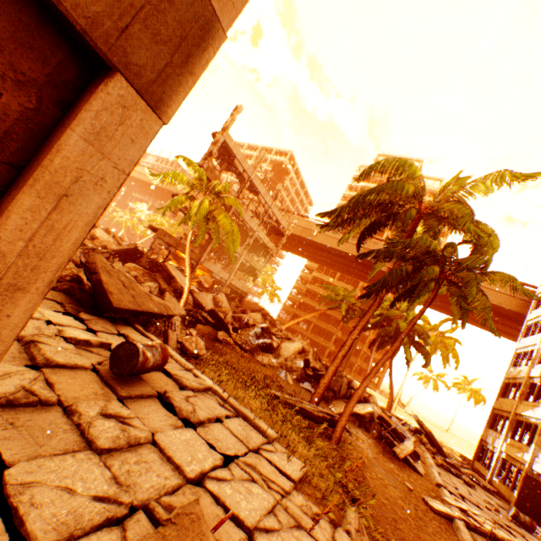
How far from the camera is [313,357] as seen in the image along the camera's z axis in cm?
1961

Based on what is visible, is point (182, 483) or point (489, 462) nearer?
point (182, 483)

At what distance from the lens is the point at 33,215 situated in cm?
117

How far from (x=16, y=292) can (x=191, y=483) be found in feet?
10.5

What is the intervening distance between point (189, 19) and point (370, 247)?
39.3m

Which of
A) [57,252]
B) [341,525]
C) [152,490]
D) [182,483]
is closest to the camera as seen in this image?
[57,252]

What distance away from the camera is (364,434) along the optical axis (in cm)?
1279

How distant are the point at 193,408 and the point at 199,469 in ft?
4.63

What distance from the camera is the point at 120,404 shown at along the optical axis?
3.79 metres

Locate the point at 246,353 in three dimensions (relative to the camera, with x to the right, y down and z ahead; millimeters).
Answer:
(-1482, 5122, 16641)

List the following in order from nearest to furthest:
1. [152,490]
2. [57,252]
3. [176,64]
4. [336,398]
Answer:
1. [57,252]
2. [176,64]
3. [152,490]
4. [336,398]

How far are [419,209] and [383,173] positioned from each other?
2366mm

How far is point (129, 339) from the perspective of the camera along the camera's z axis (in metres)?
6.59

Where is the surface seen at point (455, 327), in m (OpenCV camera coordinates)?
(24.41, 7.54, 35.75)

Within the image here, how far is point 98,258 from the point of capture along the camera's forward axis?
25.6ft

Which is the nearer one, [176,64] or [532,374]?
[176,64]

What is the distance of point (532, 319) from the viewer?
25516 millimetres

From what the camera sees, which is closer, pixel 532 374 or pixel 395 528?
pixel 395 528

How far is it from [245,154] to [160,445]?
8140 cm

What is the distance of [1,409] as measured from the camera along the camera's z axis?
9.12 feet

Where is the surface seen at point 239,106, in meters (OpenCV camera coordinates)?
(-2.42, -12.85, 21.25)

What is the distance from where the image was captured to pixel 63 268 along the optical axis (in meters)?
1.34

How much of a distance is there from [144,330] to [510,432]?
89.3 ft
